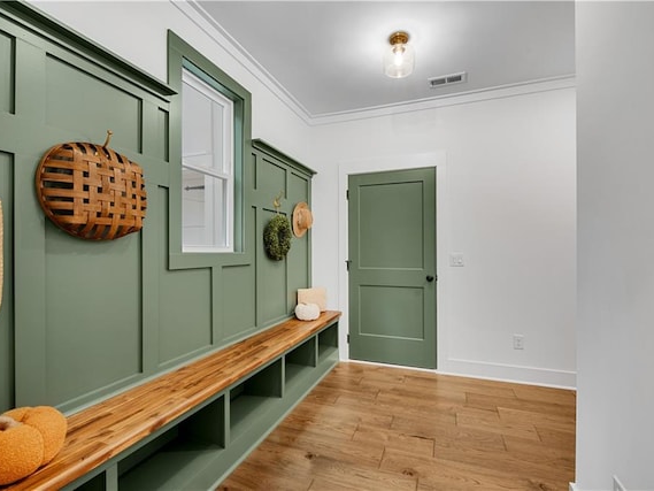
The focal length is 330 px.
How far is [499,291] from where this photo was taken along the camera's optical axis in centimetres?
297

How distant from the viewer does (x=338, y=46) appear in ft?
7.93

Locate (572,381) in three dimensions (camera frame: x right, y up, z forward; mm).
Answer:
(2114, -1163, 2747)

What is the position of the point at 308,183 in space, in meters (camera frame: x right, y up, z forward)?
(-0.20, 0.69, 3.60)

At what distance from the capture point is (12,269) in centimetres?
118

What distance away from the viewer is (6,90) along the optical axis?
46.6 inches

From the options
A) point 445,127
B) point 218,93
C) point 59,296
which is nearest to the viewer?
point 59,296

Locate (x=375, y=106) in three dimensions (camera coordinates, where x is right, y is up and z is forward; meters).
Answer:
(0.51, 1.45, 3.39)

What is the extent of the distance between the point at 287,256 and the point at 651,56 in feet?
8.73

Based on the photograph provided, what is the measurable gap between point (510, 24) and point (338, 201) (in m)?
2.05

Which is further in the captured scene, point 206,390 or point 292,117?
point 292,117

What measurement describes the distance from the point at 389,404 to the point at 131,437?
1.85m

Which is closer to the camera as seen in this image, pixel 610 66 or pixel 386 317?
pixel 610 66

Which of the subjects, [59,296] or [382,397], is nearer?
[59,296]

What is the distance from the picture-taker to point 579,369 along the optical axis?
144cm

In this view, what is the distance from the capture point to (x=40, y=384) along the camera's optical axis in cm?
126

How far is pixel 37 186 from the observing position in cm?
125

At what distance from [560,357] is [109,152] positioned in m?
3.56

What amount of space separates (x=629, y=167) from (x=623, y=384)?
75 centimetres

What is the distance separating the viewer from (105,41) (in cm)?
155

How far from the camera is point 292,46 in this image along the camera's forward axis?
7.95ft

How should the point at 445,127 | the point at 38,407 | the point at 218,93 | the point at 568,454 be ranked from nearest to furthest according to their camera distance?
the point at 38,407 < the point at 568,454 < the point at 218,93 < the point at 445,127

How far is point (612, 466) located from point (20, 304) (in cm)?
224
